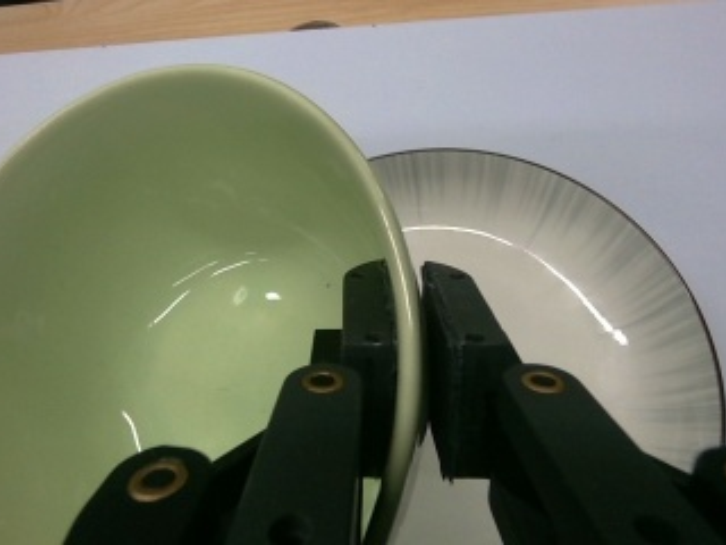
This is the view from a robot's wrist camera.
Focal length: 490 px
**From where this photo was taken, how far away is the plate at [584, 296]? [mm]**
roughly 182 mm

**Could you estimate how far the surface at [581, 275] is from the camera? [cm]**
roughly 18.3 cm

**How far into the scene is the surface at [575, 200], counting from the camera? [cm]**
roughly 18.3 cm

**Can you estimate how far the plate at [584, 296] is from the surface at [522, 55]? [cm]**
roughly 14.4 cm

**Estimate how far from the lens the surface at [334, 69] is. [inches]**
roughly 11.2 in

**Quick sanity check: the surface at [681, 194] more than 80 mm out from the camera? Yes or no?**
yes

